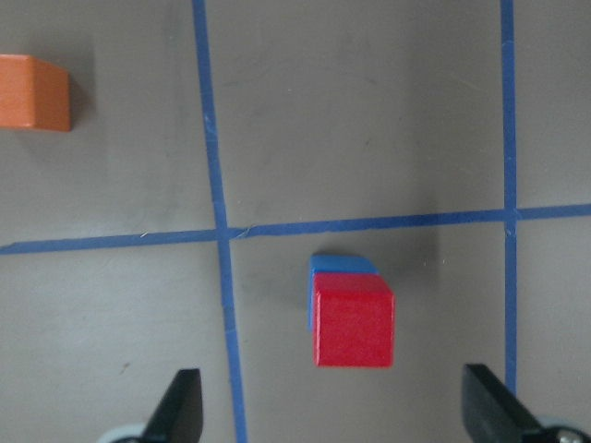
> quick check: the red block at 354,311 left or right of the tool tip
right
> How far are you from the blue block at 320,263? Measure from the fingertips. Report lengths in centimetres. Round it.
17 cm
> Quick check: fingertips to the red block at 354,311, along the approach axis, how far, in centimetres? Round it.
10 cm
